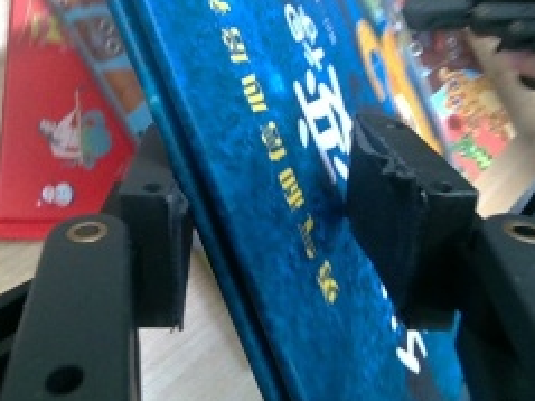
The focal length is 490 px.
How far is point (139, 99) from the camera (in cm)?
23.5
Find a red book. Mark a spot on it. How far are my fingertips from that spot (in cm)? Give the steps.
Where the fingertips would meet: at (269, 154), depth ≈ 11.2 cm
Red book: at (66, 142), depth ≈ 22.6 cm
Ahead = object depth - fingertip depth = 22.6 - 11.2 = 11.4 cm
Right of the fingertips ≈ -8.4 cm
Down from the fingertips ≈ -0.4 cm
Distance = sqrt(ahead^2 + right^2 + down^2) = sqrt(11.4^2 + (-8.4)^2 + (-0.4)^2) = 14.2 cm
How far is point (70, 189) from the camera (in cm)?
22.3
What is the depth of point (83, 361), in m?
0.05
